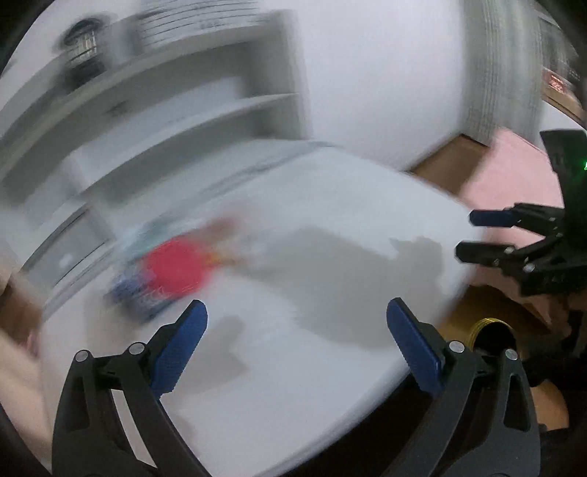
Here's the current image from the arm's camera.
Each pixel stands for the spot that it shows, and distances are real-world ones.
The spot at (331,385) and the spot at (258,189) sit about thirty-one centimetres from each other.
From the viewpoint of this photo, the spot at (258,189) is thirty-seven centimetres away.
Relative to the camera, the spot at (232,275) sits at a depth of twenty-five centimetres.
